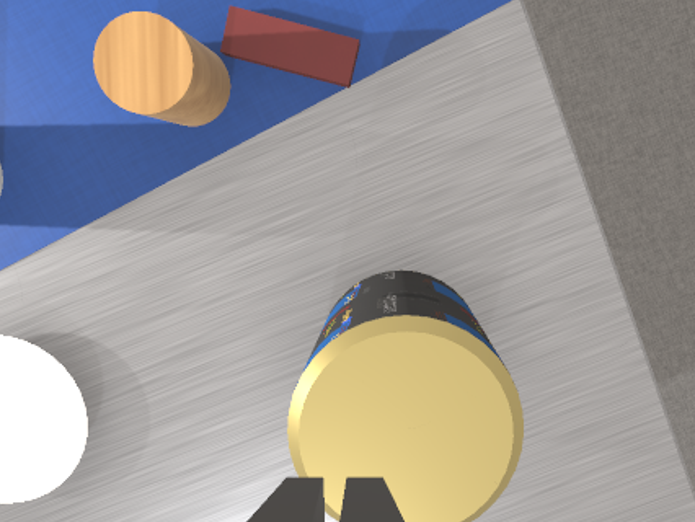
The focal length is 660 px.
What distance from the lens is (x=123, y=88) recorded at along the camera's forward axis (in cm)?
24.7

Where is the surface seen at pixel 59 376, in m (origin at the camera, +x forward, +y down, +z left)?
(0.312, 0.053, 0.131)

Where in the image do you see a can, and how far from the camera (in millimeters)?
[408,403], 200 millimeters

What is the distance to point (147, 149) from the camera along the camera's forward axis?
1.003ft

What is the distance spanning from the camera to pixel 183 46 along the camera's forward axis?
0.244 m

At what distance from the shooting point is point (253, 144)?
0.303 m

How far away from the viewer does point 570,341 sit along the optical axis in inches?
11.99

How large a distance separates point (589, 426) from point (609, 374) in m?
0.027

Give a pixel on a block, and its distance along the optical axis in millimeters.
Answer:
(289, 46), 286 millimeters

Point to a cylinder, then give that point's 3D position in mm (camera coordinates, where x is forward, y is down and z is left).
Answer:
[160, 70], at (245, -68, 66)

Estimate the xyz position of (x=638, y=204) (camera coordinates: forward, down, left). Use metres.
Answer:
(1.200, -0.104, -0.542)

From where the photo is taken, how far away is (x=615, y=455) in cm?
31.0

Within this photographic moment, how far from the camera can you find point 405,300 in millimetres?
224

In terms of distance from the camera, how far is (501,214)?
30.0cm

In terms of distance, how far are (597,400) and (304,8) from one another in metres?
0.224
